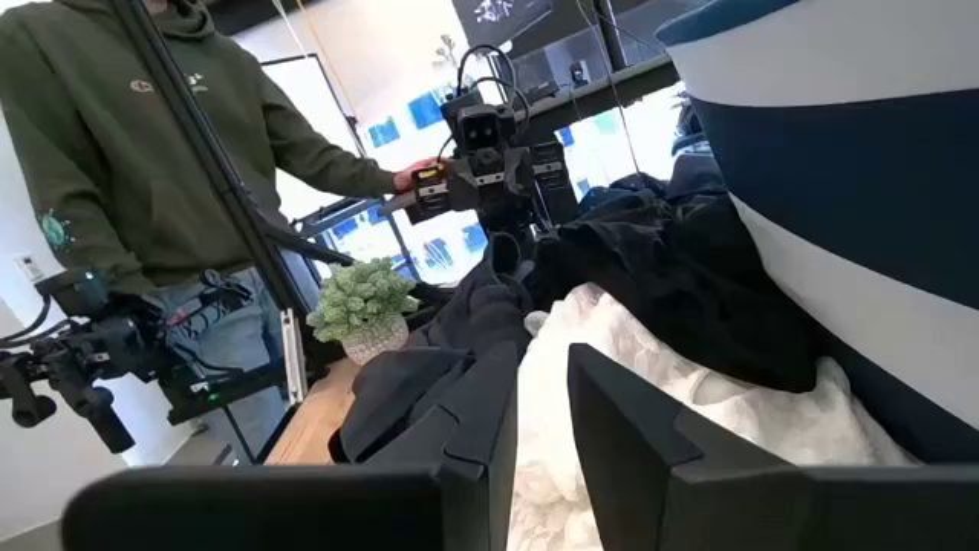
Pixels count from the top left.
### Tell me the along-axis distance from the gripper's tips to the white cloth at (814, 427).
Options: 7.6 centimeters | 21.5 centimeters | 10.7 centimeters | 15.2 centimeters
10.7 centimeters

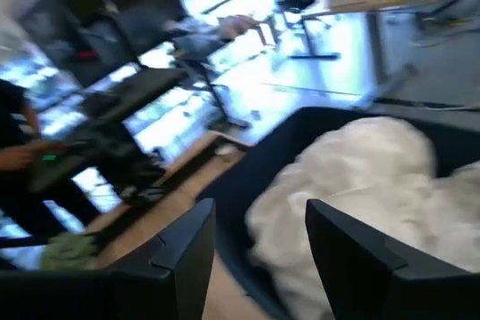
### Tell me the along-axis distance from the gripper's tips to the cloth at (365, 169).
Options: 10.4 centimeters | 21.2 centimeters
21.2 centimeters

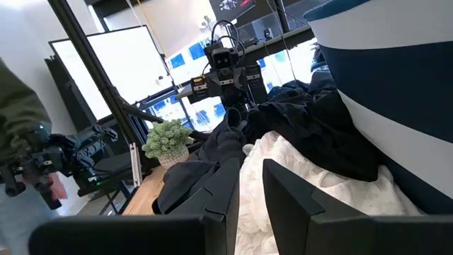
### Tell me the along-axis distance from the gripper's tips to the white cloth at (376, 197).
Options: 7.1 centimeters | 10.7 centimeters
10.7 centimeters

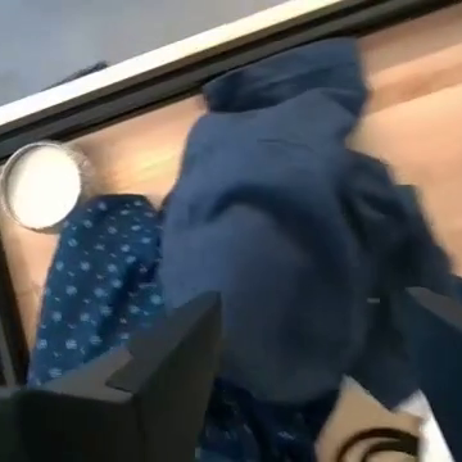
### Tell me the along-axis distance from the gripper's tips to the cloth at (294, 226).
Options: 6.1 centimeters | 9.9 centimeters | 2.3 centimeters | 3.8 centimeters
9.9 centimeters

